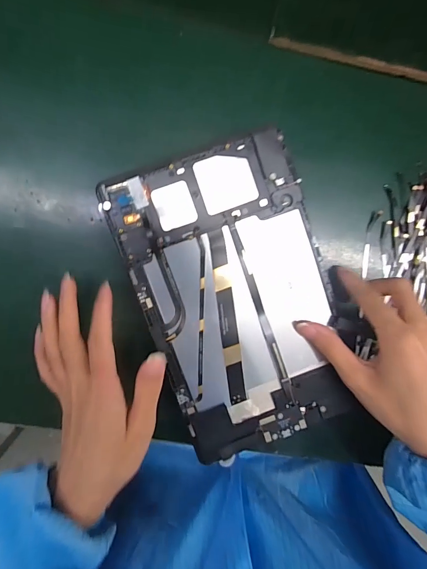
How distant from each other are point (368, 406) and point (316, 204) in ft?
0.55

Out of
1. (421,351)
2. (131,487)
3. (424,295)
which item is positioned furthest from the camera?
(131,487)

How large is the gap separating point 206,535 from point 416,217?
0.33m

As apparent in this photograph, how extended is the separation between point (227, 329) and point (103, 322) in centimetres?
9.8

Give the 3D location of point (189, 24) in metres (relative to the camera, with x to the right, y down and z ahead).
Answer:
(-0.022, -0.232, 0.279)

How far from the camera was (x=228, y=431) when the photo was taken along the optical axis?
11.10 inches

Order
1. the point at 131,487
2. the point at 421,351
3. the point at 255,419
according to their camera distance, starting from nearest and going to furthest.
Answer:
the point at 421,351, the point at 255,419, the point at 131,487

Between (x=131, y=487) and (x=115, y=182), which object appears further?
(x=131, y=487)

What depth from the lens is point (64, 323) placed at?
0.24 meters

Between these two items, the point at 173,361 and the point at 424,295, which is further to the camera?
the point at 424,295

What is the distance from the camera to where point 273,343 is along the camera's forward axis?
27.6 centimetres

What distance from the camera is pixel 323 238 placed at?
302 mm

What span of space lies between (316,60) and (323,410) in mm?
297

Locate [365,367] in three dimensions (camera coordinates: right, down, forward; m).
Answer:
(0.112, 0.060, 0.258)

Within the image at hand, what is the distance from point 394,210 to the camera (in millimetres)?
306

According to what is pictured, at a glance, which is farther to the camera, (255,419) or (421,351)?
(255,419)

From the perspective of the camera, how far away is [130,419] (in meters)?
0.24

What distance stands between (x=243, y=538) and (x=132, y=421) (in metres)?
0.13

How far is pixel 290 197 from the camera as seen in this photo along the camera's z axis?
0.26m

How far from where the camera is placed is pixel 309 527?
319 mm

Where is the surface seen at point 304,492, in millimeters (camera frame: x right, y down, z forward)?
(94, 218, 369)

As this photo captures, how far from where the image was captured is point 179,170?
0.25 m
